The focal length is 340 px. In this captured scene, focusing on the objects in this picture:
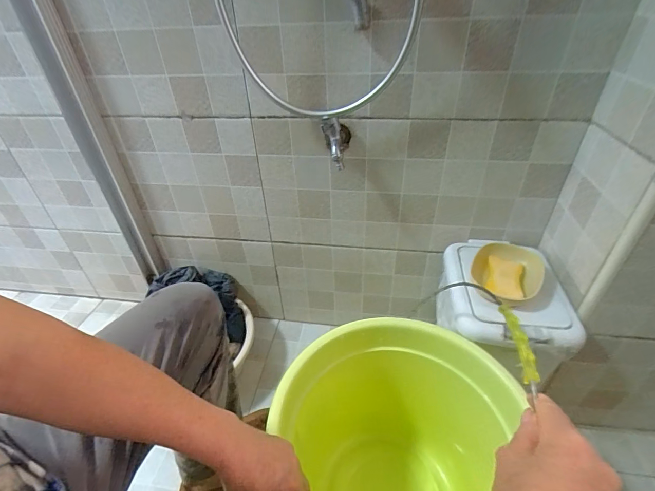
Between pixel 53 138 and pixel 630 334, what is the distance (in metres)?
1.178

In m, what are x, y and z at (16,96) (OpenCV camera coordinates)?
(-0.633, -0.303, 0.695)

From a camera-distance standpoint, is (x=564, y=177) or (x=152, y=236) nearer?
(x=564, y=177)

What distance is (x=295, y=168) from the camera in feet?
2.305

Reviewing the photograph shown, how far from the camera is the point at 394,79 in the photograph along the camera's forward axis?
1.844 feet

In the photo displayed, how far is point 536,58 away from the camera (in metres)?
0.527

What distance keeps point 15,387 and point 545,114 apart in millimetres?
747

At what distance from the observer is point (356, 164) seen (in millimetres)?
675

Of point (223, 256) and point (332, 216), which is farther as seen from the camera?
point (223, 256)

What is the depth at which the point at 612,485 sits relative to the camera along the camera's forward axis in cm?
21.5

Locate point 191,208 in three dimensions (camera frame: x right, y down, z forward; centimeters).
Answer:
(-31.7, -8.7, 79.9)

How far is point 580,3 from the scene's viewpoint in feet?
1.623

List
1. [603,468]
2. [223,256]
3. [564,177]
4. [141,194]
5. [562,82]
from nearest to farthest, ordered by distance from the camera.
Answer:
[603,468] < [562,82] < [564,177] < [141,194] < [223,256]

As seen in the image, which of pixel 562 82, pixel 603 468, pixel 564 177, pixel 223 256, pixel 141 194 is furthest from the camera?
pixel 223 256

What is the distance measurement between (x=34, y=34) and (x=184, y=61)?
0.278 metres

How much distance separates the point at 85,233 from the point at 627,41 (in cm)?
117.3

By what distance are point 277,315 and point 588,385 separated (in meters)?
0.726

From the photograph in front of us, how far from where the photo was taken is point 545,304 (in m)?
0.571

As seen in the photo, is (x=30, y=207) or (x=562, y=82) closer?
(x=562, y=82)

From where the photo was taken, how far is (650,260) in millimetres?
490

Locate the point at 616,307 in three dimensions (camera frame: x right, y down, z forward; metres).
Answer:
(0.464, 0.099, 0.549)

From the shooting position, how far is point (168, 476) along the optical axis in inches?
26.93

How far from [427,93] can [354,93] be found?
0.124m
